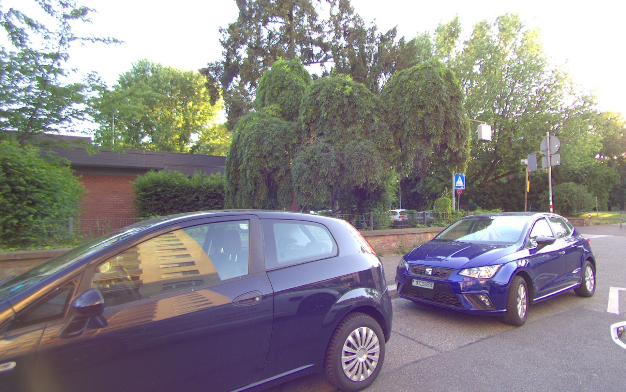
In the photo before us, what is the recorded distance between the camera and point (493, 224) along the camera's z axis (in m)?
5.93

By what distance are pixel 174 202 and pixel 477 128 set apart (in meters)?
16.2

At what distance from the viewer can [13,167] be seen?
5689 mm

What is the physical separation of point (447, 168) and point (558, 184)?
20343mm

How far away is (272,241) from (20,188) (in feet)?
16.6

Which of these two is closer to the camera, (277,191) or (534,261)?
(534,261)

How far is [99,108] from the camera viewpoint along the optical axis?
29.6 feet

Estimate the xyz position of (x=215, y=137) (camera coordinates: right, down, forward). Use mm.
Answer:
(-14835, -8630, 47599)

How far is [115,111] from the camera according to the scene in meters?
9.79

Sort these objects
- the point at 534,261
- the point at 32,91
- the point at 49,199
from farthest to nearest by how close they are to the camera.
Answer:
the point at 32,91
the point at 49,199
the point at 534,261

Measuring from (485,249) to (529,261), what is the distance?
2.20ft

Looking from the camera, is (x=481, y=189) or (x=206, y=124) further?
(x=206, y=124)

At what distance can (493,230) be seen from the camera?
5.88 m

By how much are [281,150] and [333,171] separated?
1.90m

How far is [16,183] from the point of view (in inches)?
223

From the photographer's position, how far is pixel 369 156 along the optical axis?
28.7ft

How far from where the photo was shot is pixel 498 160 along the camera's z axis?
33506mm

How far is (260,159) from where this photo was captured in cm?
980

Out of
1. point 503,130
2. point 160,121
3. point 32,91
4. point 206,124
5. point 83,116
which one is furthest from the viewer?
point 206,124

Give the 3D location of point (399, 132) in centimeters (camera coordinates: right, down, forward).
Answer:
(251, -187, 955)

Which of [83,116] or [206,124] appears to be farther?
[206,124]

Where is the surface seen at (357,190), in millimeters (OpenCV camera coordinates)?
(1528, -288, 11747)

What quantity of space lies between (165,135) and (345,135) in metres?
37.8
